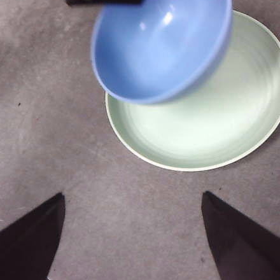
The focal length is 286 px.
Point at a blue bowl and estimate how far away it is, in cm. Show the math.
Pixel: (162, 38)
Endpoints: (91, 42), (228, 42)
Size in pixels = 228 - 91 = 137 px
True size: about 12.6 cm
Depth = focal length * true size / size in pixels = 286 * 12.6 / 137 = 26.3 cm
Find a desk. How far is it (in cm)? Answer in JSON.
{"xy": [5, 109], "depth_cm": 41.8}
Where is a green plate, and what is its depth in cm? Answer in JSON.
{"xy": [210, 120], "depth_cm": 32.1}
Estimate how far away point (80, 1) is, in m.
0.250
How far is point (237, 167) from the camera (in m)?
0.300
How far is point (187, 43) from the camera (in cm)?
26.9
